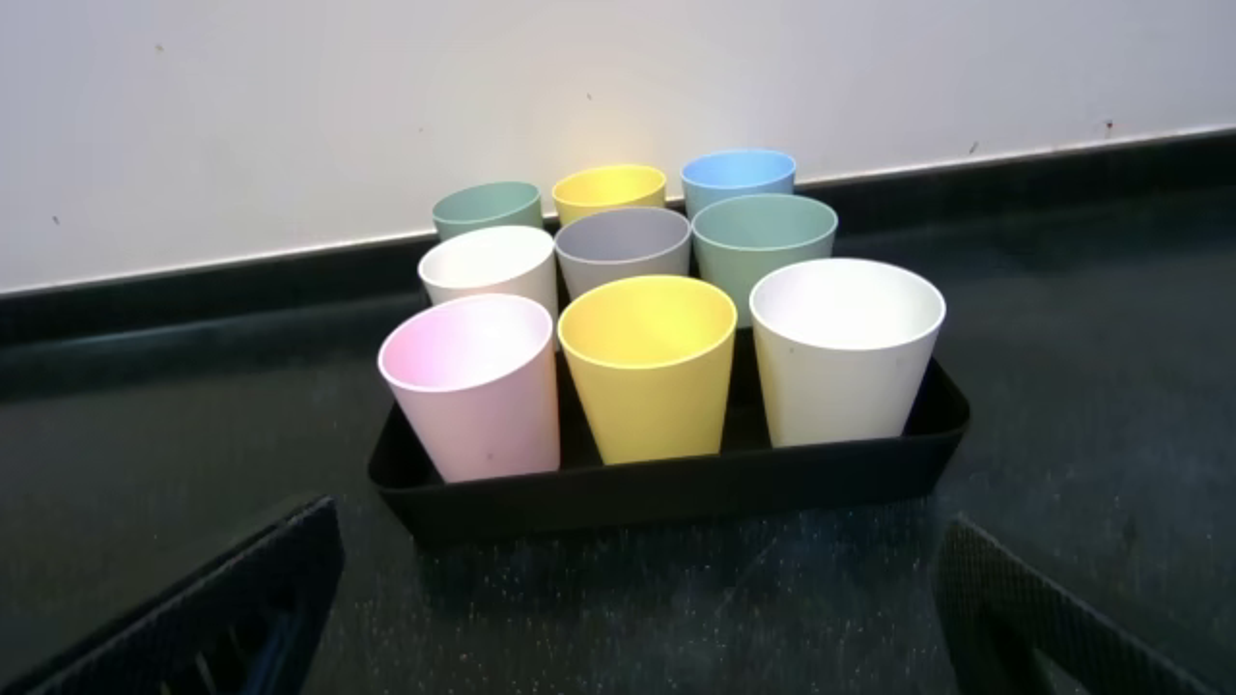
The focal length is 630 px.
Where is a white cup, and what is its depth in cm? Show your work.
Location: (846, 311)
Endpoints: (843, 259), (859, 438)
Size in the image = √((859 − 843)² + (438 − 259)²) = 180 px
Actual size ≈ 8.0 cm
Depth = focal length × actual size ÷ size in the image = 630 × 8.0 ÷ 180 = 28.0 cm
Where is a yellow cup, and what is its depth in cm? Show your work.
Location: (646, 329)
Endpoints: (642, 276), (660, 459)
Size in the image = √((660 − 642)² + (459 − 276)²) = 184 px
Actual size ≈ 8.4 cm
Depth = focal length × actual size ÷ size in the image = 630 × 8.4 ÷ 184 = 28.8 cm
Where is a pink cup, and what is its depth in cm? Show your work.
Location: (466, 358)
Endpoints: (461, 300), (481, 477)
Size in the image = √((481 − 461)² + (477 − 300)²) = 178 px
Actual size ≈ 8.5 cm
Depth = focal length × actual size ÷ size in the image = 630 × 8.5 ÷ 178 = 30.1 cm
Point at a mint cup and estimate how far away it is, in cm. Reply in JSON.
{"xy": [769, 230], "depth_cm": 35.7}
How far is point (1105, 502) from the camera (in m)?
0.260
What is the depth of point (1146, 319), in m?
0.361
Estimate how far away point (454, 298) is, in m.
0.319
